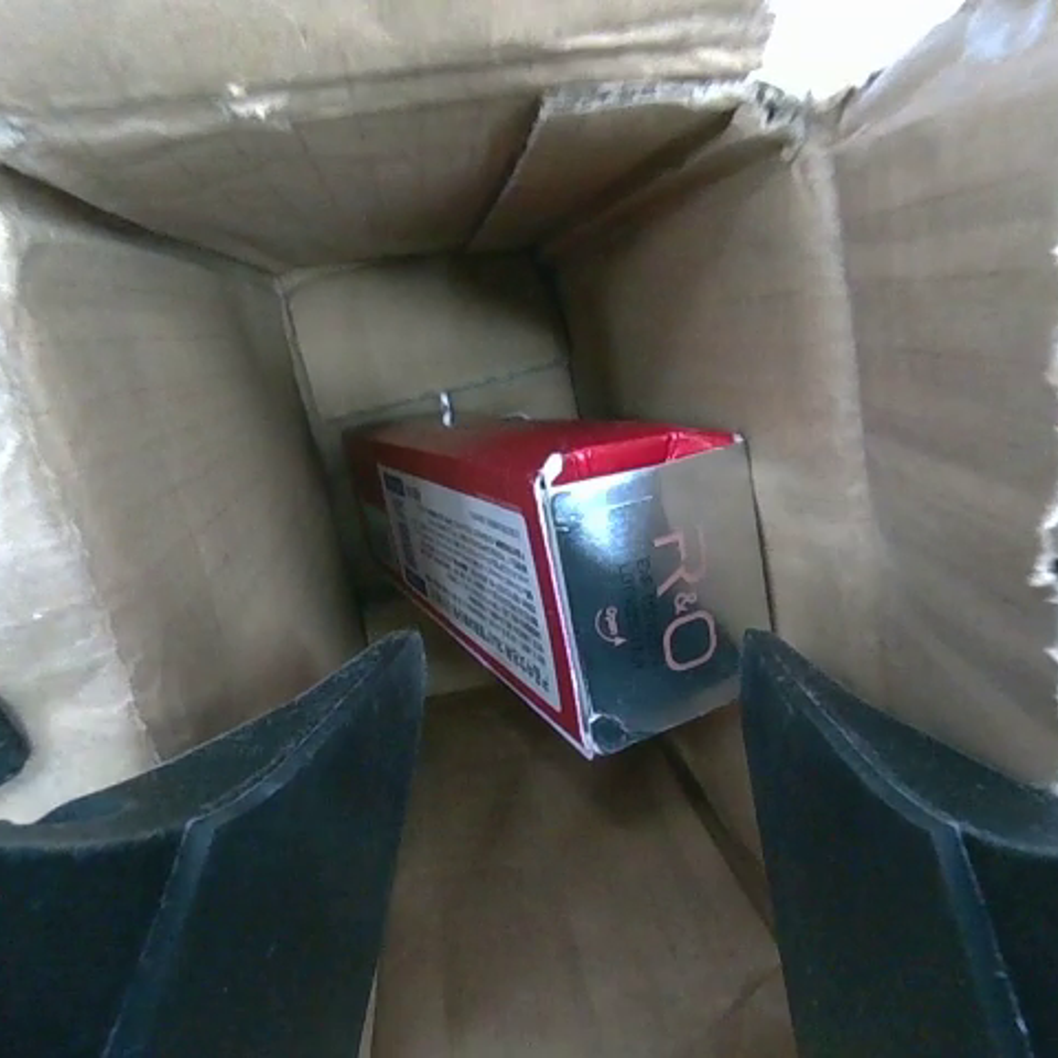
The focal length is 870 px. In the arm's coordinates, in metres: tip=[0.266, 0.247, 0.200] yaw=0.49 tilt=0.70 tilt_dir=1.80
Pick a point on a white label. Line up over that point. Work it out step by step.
White label: at (463, 545)
Spot straight below the gripper: (581, 650)
Offset right in the picture ≈ -0.018 m
Offset up in the picture ≈ 0.012 m
Picture right, in the arm's axes = (cos(yaw), sin(yaw)) = (cos(0.49), sin(0.49)) = (0.882, 0.471)
Picture up, in the arm's axes = (-sin(yaw), cos(yaw)) = (-0.471, 0.882)
Move = offset right · picture right + offset up · picture up = -0.018 · (0.882, 0.471) + 0.012 · (-0.471, 0.882) = (-0.022, 0.002) m
Target = tip + move = (0.266, 0.247) + (-0.022, 0.002) = (0.244, 0.249) m
Distance to move = √((-0.022)² + 0.002²) = 0.022 m
Already lined up (within 0.02 m)? 0.022 ≥ 0.02, so no
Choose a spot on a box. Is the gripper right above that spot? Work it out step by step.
Box: at (585, 552)
Spot straight below the gripper: (581, 650)
Offset right in the picture ≈ -0.001 m
Offset up in the picture ≈ 0.020 m
Picture right, in the arm's axes = (cos(yaw), sin(yaw)) = (cos(0.49), sin(0.49)) = (0.882, 0.471)
Picture up, in the arm's axes = (-sin(yaw), cos(yaw)) = (-0.471, 0.882)
Move = offset right · picture right + offset up · picture up = -0.001 · (0.882, 0.471) + 0.020 · (-0.471, 0.882) = (-0.010, 0.017) m
Target = tip + move = (0.266, 0.247) + (-0.010, 0.017) = (0.256, 0.264) m
Distance to move = √((-0.010)² + 0.017²) = 0.01972 m
Lined up (within 0.02 m)? 0.01972 < 0.02, so yes
